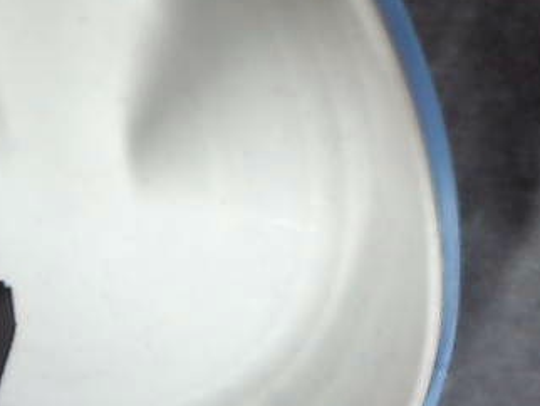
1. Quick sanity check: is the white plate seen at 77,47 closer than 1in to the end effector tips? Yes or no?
No.
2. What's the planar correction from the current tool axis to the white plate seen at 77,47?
Left: 1.5in, up: 1.4in.
